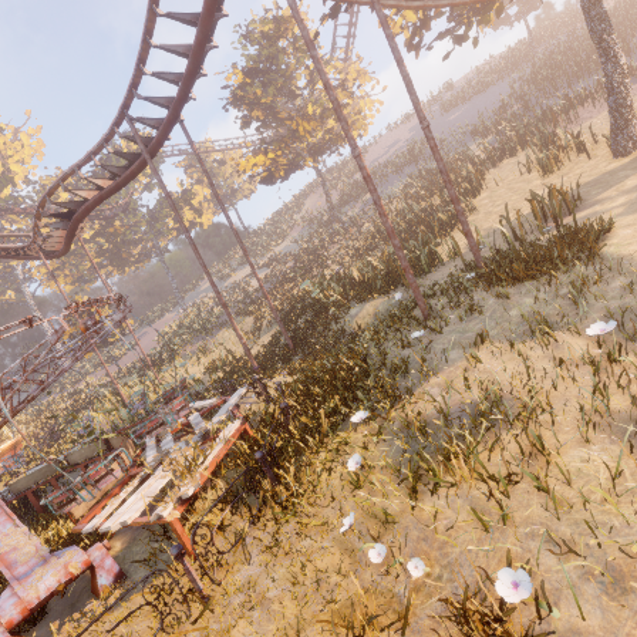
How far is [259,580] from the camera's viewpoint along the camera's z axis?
4912 mm

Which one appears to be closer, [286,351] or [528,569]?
[528,569]

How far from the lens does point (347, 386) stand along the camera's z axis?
8.45 m

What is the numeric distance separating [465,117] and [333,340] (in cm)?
4069

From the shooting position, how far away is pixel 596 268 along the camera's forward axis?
8.57 meters

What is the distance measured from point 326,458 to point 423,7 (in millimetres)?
17467

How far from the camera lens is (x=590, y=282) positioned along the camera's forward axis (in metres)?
8.14

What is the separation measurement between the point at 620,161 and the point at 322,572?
18752 millimetres

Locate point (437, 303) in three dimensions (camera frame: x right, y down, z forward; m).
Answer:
(2.71, -0.28, 11.08)

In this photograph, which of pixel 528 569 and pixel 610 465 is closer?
pixel 528 569

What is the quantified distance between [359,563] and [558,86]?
137 feet

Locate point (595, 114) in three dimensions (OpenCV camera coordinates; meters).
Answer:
(13.58, -9.95, 25.52)

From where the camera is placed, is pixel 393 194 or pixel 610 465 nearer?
pixel 610 465

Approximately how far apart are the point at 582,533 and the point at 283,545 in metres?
3.10

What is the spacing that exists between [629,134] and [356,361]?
14.9 m

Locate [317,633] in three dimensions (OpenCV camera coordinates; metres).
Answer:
(-0.01, 2.78, 3.75)

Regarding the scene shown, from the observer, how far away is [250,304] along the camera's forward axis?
3206 cm

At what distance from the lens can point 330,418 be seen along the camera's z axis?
7.53 m

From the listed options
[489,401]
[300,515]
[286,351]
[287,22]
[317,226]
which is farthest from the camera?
[317,226]

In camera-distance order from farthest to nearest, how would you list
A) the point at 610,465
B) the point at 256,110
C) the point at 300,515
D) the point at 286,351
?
the point at 256,110
the point at 286,351
the point at 300,515
the point at 610,465

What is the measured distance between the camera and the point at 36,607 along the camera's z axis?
208 inches

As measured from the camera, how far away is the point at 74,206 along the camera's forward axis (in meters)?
17.6

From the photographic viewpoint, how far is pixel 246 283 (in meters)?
44.8
